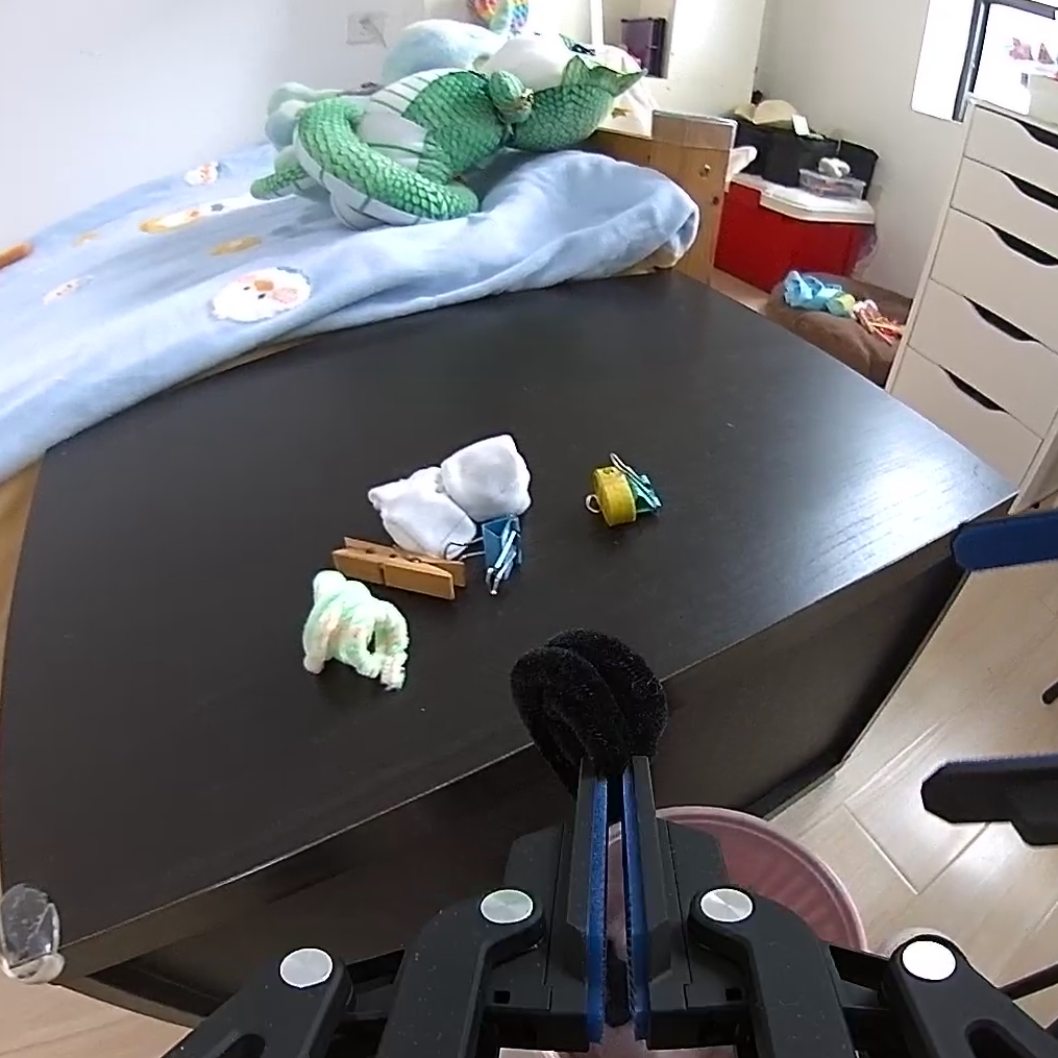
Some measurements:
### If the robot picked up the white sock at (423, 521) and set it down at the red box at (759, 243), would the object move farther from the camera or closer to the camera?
Farther

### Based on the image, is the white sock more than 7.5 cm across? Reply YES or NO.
NO

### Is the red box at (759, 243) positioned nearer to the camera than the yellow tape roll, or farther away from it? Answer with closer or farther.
Farther

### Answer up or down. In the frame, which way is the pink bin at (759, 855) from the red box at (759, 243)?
Down

